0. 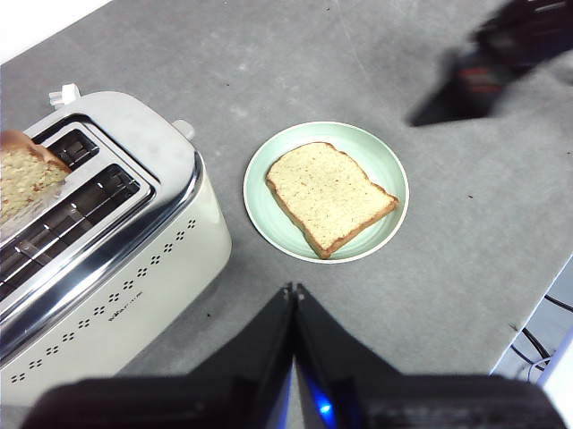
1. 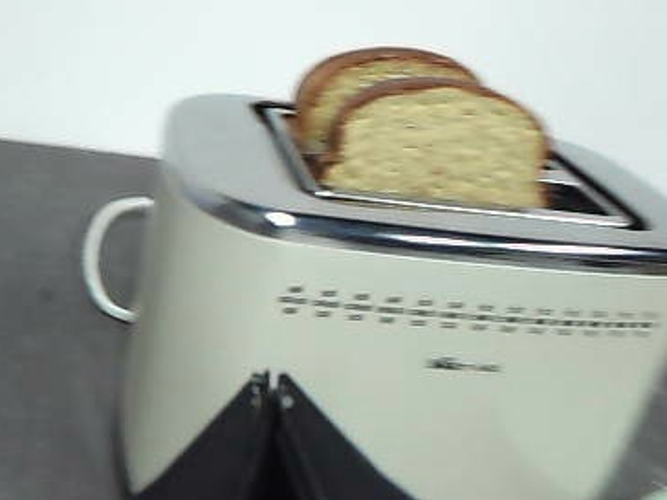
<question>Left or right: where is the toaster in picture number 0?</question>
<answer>left</answer>
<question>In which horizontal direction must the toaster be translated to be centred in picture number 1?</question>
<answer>left</answer>
